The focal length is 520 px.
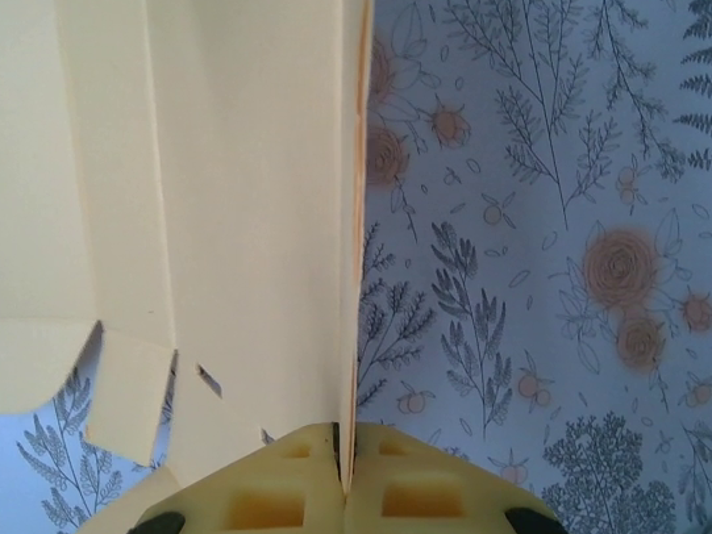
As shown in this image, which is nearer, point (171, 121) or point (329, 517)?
point (329, 517)

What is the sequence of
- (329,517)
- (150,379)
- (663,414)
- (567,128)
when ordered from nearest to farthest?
(329,517) < (150,379) < (567,128) < (663,414)

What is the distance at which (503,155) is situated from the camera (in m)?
0.252

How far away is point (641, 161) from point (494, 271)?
3.92 inches

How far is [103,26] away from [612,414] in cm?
30.0

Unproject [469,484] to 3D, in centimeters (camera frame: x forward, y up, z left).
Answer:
(7.0, -2.9, -1.5)

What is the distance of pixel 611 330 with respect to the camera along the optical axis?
27.5cm

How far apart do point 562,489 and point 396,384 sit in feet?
0.366

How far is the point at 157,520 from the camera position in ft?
0.200

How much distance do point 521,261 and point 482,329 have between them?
0.039 metres

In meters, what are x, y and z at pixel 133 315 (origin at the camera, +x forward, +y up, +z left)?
(0.204, -0.019, 0.090)

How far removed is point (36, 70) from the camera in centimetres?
19.0

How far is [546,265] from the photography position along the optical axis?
263mm

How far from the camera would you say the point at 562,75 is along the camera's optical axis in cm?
25.6

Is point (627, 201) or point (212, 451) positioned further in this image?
point (627, 201)

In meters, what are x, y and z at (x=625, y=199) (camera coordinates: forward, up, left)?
(0.269, 0.035, -0.140)

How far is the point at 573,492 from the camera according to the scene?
10.95 inches

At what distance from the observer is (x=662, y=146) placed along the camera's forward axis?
27.2 centimetres

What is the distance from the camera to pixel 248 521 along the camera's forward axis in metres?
0.071

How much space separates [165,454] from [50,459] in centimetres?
5.1

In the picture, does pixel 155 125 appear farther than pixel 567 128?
No

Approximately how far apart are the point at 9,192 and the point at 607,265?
0.915 ft

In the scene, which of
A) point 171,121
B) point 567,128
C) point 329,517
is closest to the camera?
point 329,517
